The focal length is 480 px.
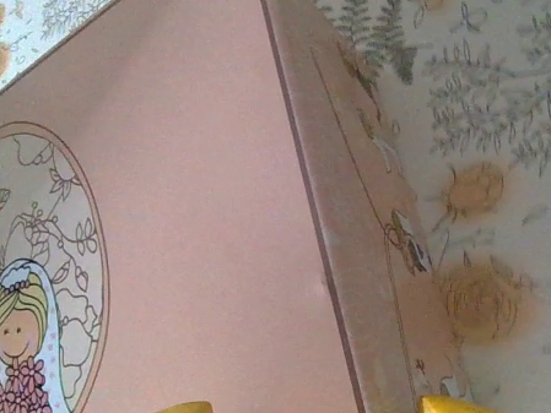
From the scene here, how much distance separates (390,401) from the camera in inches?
3.54

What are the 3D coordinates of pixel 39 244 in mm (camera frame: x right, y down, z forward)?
(-71, 12, 148)

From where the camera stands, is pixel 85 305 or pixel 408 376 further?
pixel 85 305

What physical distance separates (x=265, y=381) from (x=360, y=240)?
38mm

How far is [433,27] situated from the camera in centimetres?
18.6

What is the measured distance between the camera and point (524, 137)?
0.523 ft

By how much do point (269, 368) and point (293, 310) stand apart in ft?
0.044

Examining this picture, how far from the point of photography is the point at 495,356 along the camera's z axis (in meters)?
0.151

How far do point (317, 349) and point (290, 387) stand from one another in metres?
0.010

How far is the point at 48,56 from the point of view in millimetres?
162

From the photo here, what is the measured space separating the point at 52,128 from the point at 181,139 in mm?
55

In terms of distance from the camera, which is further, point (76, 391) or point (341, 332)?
point (76, 391)

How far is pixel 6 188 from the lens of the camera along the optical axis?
163 millimetres

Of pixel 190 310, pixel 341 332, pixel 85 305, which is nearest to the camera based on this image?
pixel 341 332

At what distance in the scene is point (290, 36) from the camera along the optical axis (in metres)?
0.119

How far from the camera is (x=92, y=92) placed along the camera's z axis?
146 millimetres

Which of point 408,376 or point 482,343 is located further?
point 482,343

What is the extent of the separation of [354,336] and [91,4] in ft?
0.990

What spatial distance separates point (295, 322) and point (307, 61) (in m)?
0.067

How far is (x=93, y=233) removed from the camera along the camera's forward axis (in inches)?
5.36

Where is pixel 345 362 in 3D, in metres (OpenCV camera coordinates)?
(0.013, 0.030, 0.090)

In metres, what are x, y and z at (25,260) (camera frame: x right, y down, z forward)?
(-0.077, 0.017, 0.151)

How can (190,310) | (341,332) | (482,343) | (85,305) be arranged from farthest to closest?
(482,343), (85,305), (190,310), (341,332)
